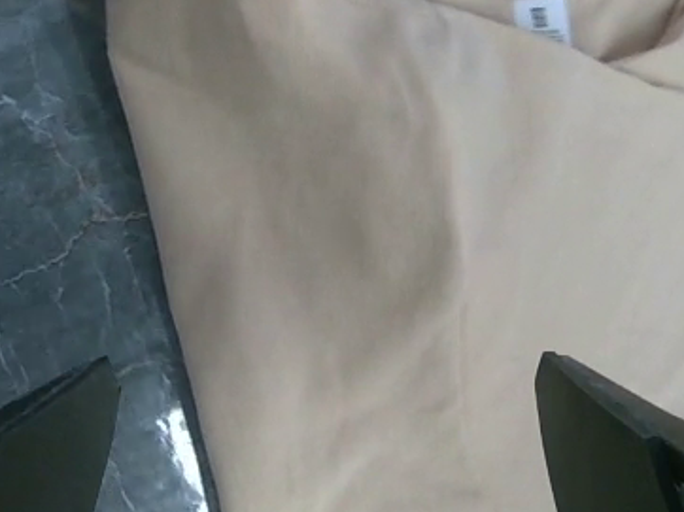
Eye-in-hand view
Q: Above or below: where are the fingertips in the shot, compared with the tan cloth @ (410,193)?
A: Below.
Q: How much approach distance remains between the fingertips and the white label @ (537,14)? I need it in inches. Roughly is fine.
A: 5
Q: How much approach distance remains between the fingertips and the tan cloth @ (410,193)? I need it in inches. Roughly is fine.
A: 2
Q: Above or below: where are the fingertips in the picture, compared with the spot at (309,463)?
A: Above.
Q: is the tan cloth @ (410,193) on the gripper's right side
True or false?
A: True.
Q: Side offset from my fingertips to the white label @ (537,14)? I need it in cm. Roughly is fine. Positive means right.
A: 6
